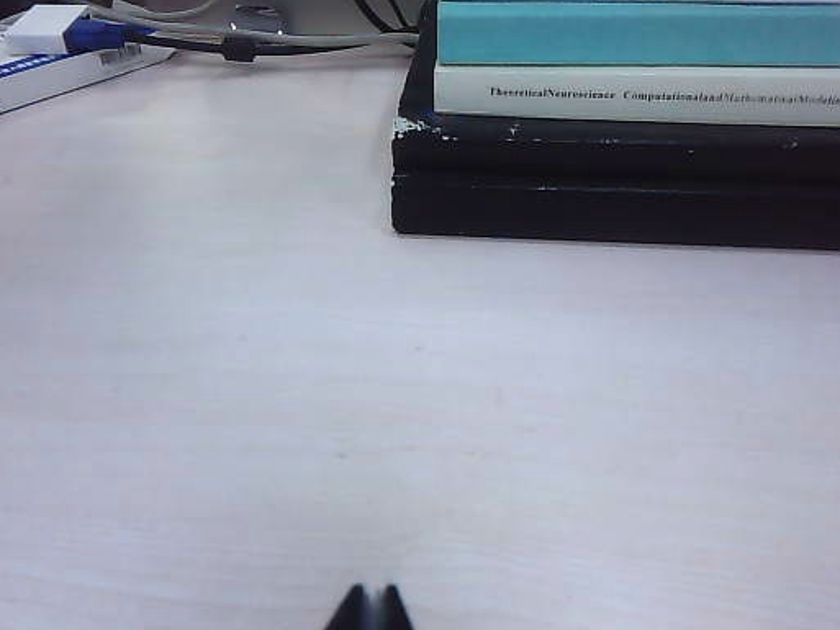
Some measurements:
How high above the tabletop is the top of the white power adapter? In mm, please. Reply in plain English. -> Its top is 39 mm up.
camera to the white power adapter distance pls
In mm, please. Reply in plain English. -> 499 mm.
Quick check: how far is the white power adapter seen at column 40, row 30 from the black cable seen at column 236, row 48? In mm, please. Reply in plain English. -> About 127 mm, straight-line.
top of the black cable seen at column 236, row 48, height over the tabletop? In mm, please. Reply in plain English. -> Its top is 26 mm up.
